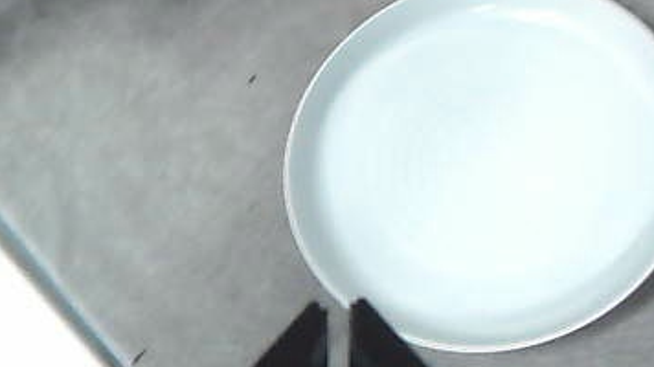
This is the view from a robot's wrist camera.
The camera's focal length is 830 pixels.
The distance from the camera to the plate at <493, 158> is 38.6 cm.
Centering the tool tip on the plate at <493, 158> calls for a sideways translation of 7.4 cm to the right.
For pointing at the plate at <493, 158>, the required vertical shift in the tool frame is down.
